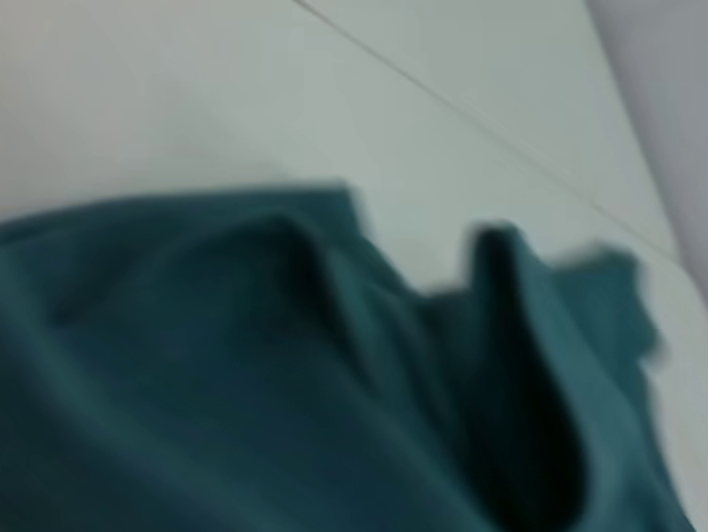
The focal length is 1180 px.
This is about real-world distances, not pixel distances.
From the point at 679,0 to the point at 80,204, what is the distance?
0.716 meters

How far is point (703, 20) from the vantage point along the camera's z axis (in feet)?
2.914

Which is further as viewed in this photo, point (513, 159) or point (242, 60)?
point (513, 159)

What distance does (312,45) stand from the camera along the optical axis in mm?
441

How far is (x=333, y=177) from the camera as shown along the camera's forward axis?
0.405 meters

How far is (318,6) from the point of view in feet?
1.518

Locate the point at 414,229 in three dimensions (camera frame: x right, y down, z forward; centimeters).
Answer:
(2.3, -1.4, 44.6)

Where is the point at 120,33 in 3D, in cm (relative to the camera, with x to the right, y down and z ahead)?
(-6.5, -6.5, 33.1)

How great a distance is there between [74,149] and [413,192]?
0.640 ft

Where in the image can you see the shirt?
(296, 490)

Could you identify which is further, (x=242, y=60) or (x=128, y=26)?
(x=242, y=60)

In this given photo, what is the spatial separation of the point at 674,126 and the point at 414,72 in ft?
1.376

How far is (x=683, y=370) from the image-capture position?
699mm

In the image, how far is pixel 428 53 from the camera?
1.806 feet

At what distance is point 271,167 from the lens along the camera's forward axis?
1.219 feet

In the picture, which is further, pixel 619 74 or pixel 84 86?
pixel 619 74

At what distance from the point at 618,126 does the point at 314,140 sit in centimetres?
47.1

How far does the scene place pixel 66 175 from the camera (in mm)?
281
